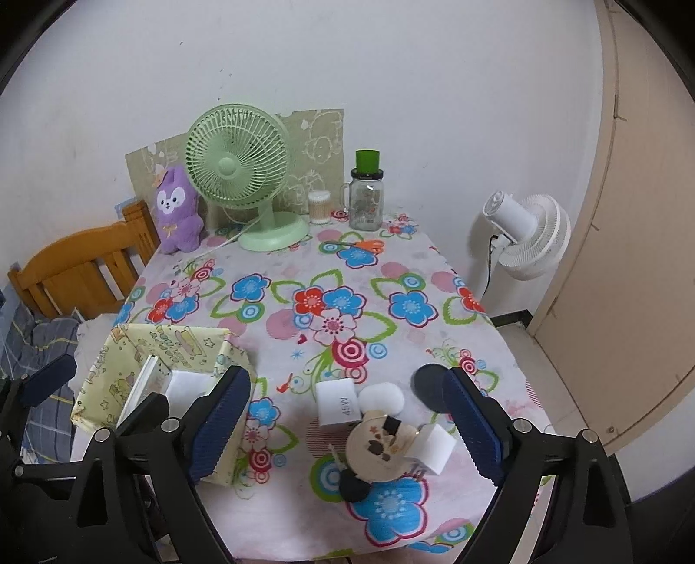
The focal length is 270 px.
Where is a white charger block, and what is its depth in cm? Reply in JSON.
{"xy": [339, 404], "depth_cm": 28.1}
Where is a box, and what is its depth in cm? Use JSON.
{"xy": [130, 369], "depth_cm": 28.1}
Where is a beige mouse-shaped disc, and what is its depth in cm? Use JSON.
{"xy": [382, 447], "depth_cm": 24.7}
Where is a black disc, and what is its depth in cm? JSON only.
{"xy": [428, 384], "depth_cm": 30.4}
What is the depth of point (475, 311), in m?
0.417
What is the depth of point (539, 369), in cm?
110.6
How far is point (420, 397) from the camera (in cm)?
29.5
